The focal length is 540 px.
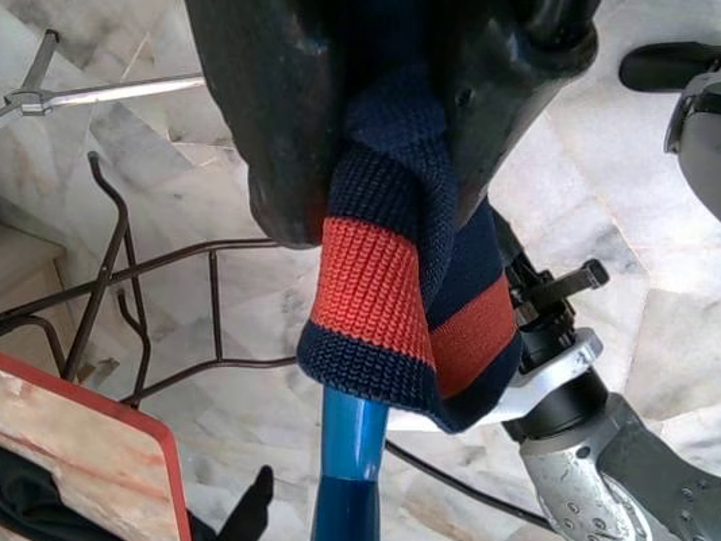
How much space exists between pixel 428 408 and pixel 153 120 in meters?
1.234

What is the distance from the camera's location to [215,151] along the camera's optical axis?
1147 millimetres

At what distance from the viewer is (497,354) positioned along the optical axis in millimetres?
114

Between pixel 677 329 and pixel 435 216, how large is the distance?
1134mm

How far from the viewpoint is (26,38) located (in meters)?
1.152

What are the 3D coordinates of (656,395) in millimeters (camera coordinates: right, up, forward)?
(605, -257, 1128)

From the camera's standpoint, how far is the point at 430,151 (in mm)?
66

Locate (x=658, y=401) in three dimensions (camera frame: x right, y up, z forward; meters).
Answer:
(0.611, -0.270, 1.134)

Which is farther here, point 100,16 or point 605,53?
point 100,16

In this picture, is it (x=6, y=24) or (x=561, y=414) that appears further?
(x=6, y=24)

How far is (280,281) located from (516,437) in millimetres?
1029

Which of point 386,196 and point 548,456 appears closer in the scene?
point 386,196

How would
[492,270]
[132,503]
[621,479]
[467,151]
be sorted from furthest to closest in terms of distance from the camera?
1. [132,503]
2. [621,479]
3. [492,270]
4. [467,151]

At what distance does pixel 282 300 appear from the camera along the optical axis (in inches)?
53.41

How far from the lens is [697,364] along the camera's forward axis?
105.8cm

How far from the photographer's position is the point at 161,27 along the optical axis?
1.031 metres

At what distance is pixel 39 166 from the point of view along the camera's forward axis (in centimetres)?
136.9

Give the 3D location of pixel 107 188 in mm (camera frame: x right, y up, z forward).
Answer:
(-558, 181, 1163)

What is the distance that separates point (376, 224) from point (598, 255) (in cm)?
103.3

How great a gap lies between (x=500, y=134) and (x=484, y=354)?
0.057 metres

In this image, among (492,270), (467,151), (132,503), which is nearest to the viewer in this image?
(467,151)

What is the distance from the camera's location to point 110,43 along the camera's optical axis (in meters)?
1.090
